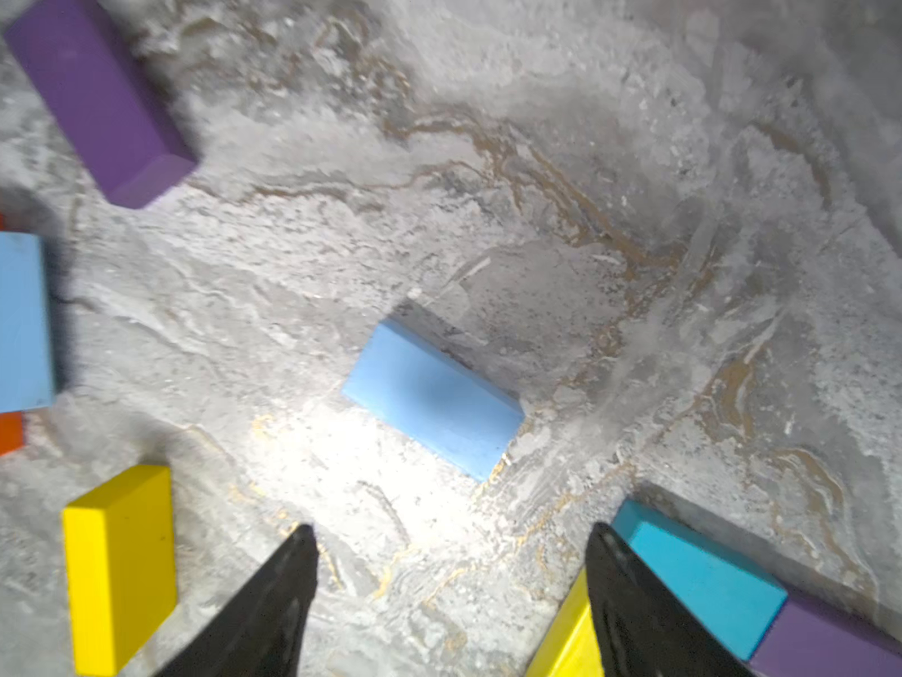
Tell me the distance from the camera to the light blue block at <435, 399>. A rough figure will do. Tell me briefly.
0.13 m.
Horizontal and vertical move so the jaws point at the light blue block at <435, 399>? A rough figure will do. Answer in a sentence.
That's 0.01 m to the left and 0.01 m up.
